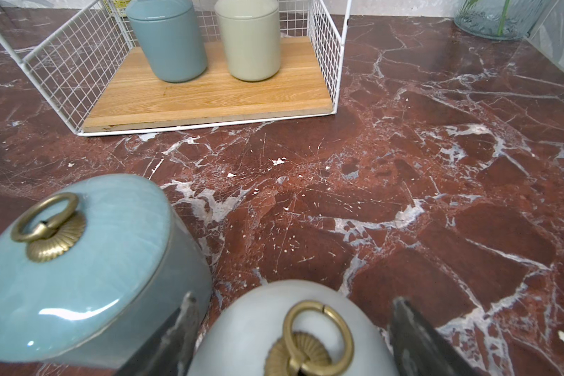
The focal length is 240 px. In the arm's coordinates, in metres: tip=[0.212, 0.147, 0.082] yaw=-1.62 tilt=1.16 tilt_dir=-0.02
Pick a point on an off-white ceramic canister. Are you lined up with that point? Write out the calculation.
Off-white ceramic canister: pixel (243, 353)
Where the gripper would land if it went straight down: (301, 340)
Error right in the image: about -0.014 m
Error up in the image: about -0.015 m
Image right, in the arm's axes = (cos(yaw), sin(yaw)) = (cos(-1.62), sin(-1.62)) = (-0.049, -0.999)
Image up, in the arm's axes = (-sin(yaw), cos(yaw)) = (0.999, -0.049)
Move = error right * image right + error up * image up = -0.014 * (-0.049, -0.999) + (-0.015) * (0.999, -0.049) = (-0.014, 0.015) m
Goal = tip + move = (0.212, 0.147) + (-0.014, 0.015) = (0.198, 0.162) m
Length of the move = sqrt((-0.014)^2 + 0.015^2) = 0.021 m
Lined up (within 0.02 m)? 0.021 >= 0.02, so no
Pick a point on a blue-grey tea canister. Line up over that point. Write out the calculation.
Blue-grey tea canister: pixel (160, 12)
Where the gripper would land if it went straight down: (301, 340)
Error right in the image: about -0.149 m
Error up in the image: about 0.271 m
Image right, in the arm's axes = (cos(yaw), sin(yaw)) = (cos(-1.62), sin(-1.62)) = (-0.049, -0.999)
Image up, in the arm's axes = (-sin(yaw), cos(yaw)) = (0.999, -0.049)
Move = error right * image right + error up * image up = -0.149 * (-0.049, -0.999) + 0.271 * (0.999, -0.049) = (0.278, 0.136) m
Goal = tip + move = (0.212, 0.147) + (0.278, 0.136) = (0.490, 0.283) m
Length of the move = sqrt(0.278^2 + 0.136^2) = 0.309 m
Lined up already (within 0.02 m)? 0.309 >= 0.02, so no
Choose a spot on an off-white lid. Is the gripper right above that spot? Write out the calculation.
Off-white lid: pixel (235, 6)
Where the gripper would land if it went straight down: (301, 340)
Error right in the image: about -0.065 m
Error up in the image: about 0.273 m
Image right, in the arm's axes = (cos(yaw), sin(yaw)) = (cos(-1.62), sin(-1.62)) = (-0.049, -0.999)
Image up, in the arm's axes = (-sin(yaw), cos(yaw)) = (0.999, -0.049)
Move = error right * image right + error up * image up = -0.065 * (-0.049, -0.999) + 0.273 * (0.999, -0.049) = (0.276, 0.052) m
Goal = tip + move = (0.212, 0.147) + (0.276, 0.052) = (0.488, 0.199) m
Length of the move = sqrt(0.276^2 + 0.052^2) = 0.281 m
Lined up (within 0.02 m)? 0.281 >= 0.02, so no
